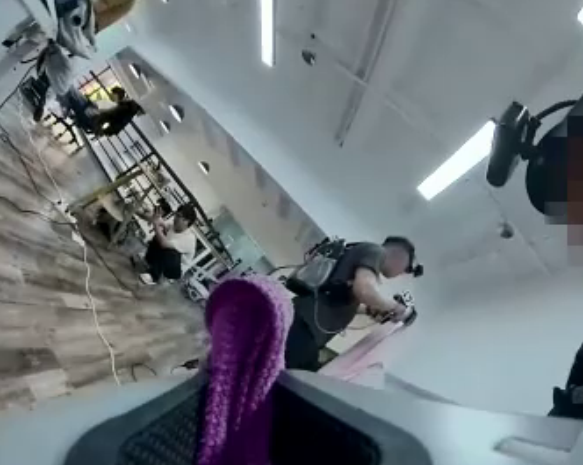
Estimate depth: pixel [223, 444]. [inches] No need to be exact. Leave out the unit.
3
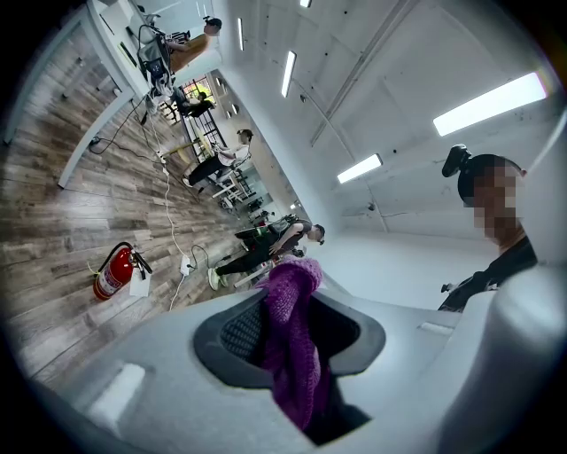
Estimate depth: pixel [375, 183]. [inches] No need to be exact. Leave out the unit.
94
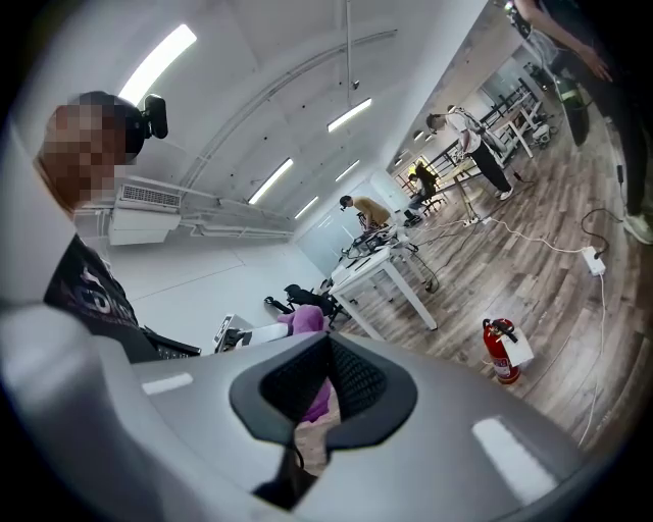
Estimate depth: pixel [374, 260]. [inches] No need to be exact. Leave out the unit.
41
